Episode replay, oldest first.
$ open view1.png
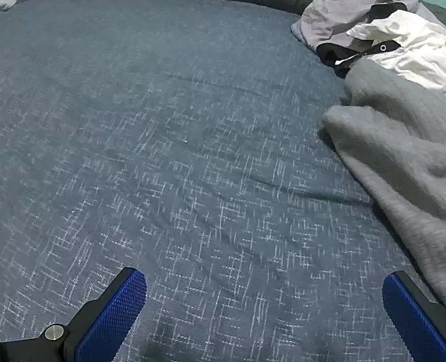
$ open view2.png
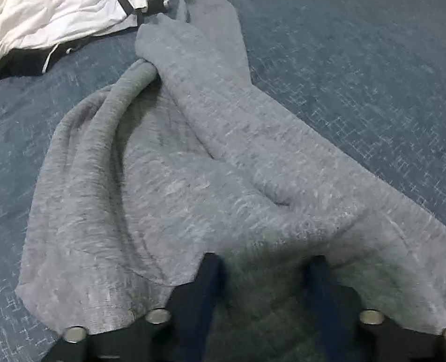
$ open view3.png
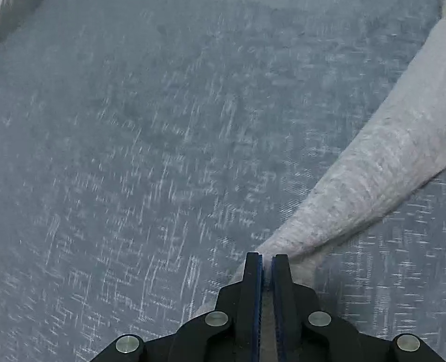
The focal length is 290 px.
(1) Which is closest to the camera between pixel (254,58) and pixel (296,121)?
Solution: Pixel (296,121)
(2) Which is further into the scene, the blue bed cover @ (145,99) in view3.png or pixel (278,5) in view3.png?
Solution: Pixel (278,5) in view3.png
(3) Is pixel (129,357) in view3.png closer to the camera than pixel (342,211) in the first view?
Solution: Yes
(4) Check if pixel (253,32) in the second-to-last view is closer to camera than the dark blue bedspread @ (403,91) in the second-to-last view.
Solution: No
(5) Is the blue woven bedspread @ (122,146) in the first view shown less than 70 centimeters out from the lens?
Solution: Yes
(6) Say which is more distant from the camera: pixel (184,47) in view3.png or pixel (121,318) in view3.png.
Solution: Pixel (184,47) in view3.png
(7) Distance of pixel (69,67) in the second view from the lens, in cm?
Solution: 35.0 centimeters
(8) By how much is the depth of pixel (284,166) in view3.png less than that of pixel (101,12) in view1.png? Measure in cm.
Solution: 28.1 centimeters
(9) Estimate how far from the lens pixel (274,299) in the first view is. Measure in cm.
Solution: 20.1 centimeters
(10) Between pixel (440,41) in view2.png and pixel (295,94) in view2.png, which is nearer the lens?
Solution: Pixel (295,94) in view2.png
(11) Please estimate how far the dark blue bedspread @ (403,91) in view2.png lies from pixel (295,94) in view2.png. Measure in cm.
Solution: 14.2 centimeters
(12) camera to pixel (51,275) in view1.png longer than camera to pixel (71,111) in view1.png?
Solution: No
